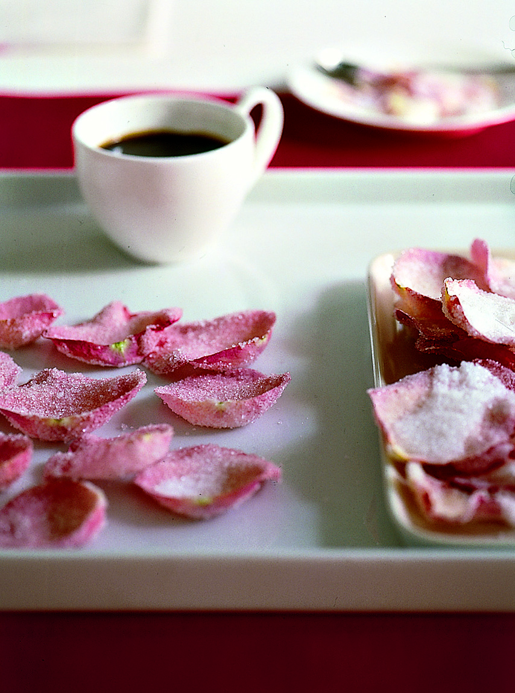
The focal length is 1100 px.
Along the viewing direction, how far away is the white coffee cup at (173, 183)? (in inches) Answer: roughly 18.5 in
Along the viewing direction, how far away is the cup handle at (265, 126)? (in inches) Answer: roughly 20.6 in
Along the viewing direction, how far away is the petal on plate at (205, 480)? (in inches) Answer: roughly 15.0 in
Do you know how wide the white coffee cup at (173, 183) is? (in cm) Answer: roughly 7.4 cm
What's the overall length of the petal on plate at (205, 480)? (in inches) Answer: roughly 1.9 in
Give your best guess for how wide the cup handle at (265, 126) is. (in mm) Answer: roughly 23 mm
